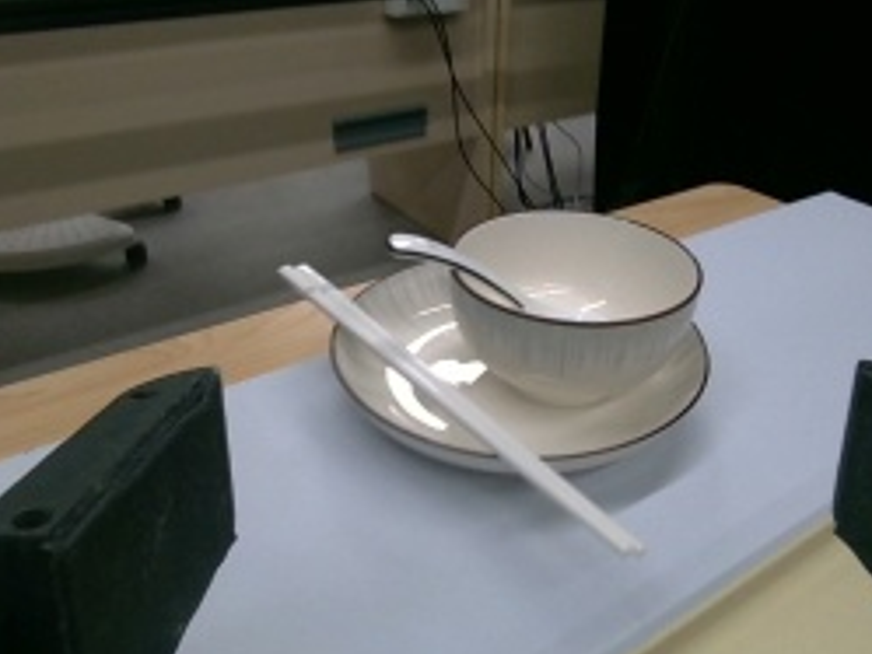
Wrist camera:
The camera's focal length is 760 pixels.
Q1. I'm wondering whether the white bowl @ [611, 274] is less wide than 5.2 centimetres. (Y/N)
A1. N

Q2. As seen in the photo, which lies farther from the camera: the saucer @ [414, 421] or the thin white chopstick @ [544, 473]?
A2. saucer

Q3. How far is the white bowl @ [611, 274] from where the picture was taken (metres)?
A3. 0.379

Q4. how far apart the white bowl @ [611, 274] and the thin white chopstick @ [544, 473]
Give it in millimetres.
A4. 140

